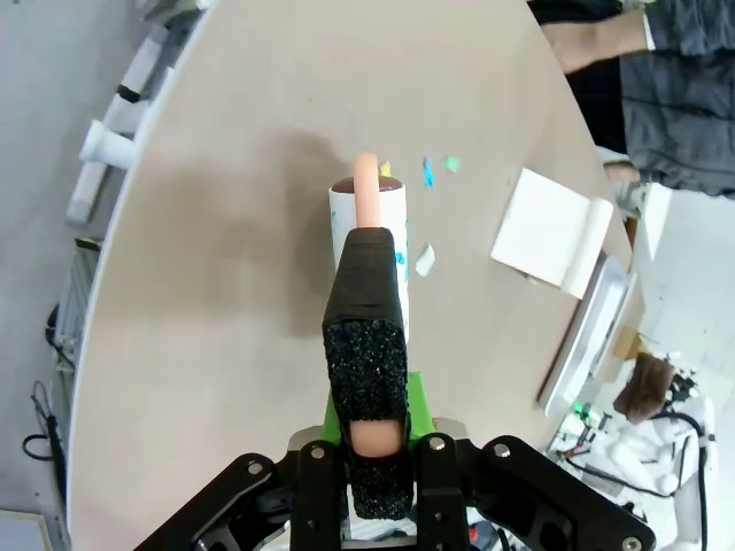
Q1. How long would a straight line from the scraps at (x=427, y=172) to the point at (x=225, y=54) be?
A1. 18.1 centimeters

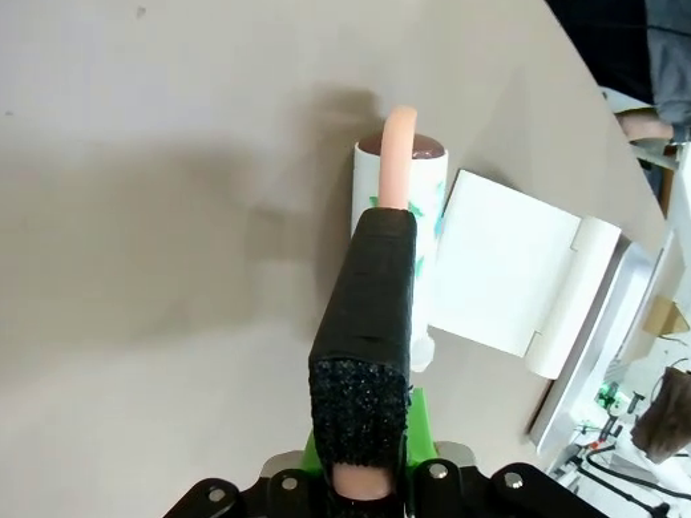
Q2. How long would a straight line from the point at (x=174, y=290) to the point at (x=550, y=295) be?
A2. 22.9 centimeters

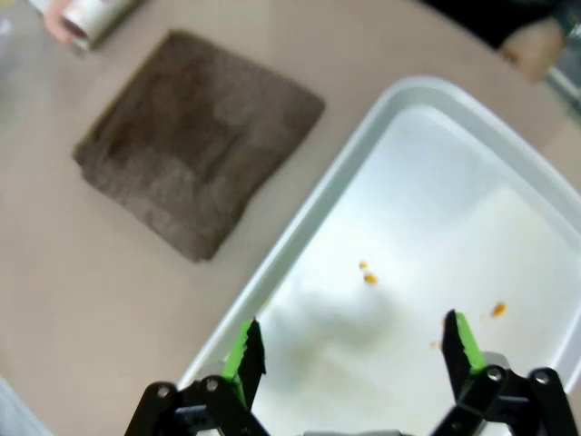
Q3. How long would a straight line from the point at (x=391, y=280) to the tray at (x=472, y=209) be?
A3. 9.0 centimeters

